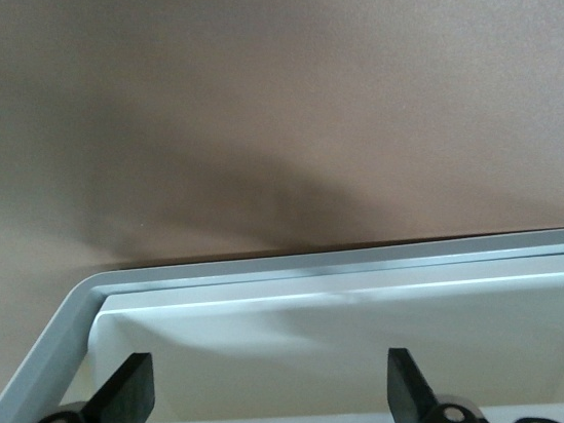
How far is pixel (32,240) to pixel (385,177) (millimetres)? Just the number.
189
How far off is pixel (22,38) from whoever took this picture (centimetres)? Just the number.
15.4
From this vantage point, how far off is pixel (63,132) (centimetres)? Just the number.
17.7
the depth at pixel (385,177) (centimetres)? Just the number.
17.7
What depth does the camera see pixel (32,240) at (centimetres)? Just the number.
22.0
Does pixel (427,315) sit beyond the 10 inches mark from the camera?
No
